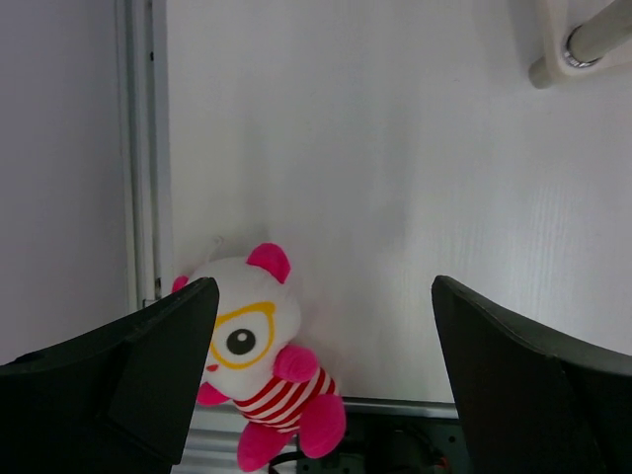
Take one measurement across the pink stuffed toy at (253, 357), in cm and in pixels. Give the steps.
Physical span ≈ 17.4 cm
Endpoints: (216, 260), (286, 444)
Span in pixels = √((286 - 216)² + (444 - 260)²) = 197 px
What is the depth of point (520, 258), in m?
0.34
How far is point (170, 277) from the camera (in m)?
0.40
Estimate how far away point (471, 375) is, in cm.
10.8
